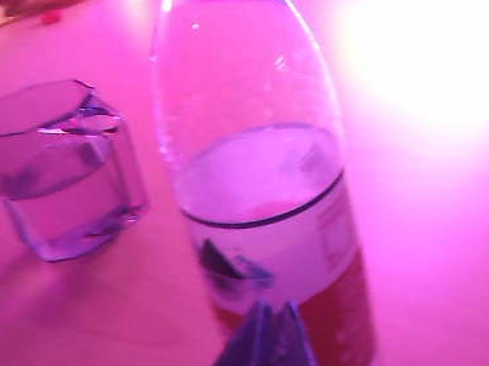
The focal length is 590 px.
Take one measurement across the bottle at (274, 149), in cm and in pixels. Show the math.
Real size: about 6.1 cm
Edge pixels: (168, 166), (340, 139)
Size in the image = sqrt((340 - 168)^2 + (166 - 139)^2) = 174 px
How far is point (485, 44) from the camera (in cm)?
60.9
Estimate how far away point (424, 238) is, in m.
0.362
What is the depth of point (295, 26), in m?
0.197
